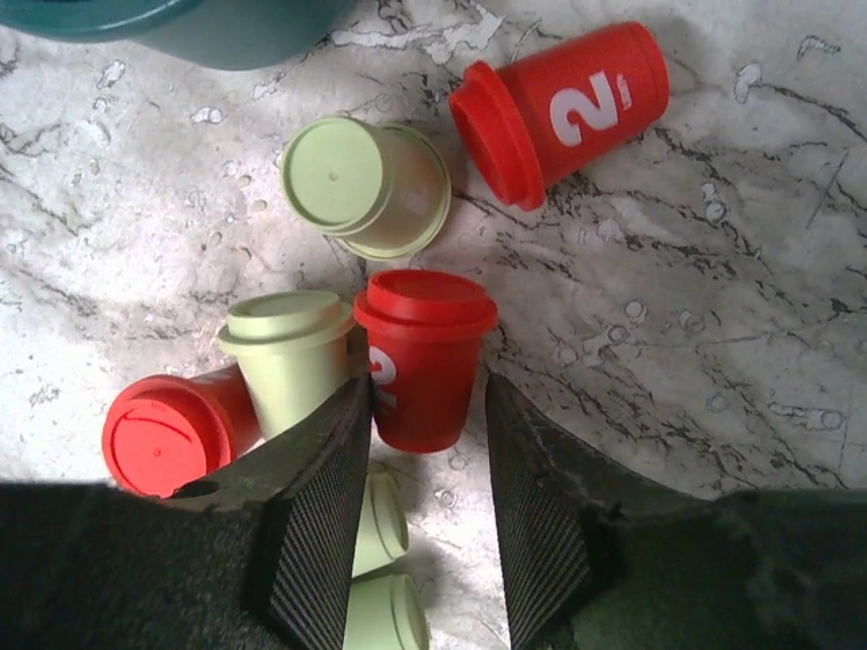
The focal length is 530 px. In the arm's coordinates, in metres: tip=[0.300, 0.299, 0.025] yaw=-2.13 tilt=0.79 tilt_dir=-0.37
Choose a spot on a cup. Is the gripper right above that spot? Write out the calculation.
Cup: at (426, 318)
Going straight down, the gripper lands at: (416, 392)
Error right in the picture: about 0.008 m
Error up in the picture: about 0.023 m
Picture right, in the arm's axes = (cos(yaw), sin(yaw)) = (cos(-2.13), sin(-2.13)) = (-0.531, -0.848)
Picture up, in the arm's axes = (-sin(yaw), cos(yaw)) = (0.848, -0.531)
Move = error right * picture right + error up * picture up = 0.008 * (-0.531, -0.848) + 0.023 * (0.848, -0.531) = (0.015, -0.019) m
New position = tip + move = (0.300, 0.299) + (0.015, -0.019) = (0.315, 0.280) m
Distance to move = sqrt(0.015^2 + (-0.019)^2) = 0.024 m
Lined up (within 0.02 m)? 0.024 >= 0.02, so no
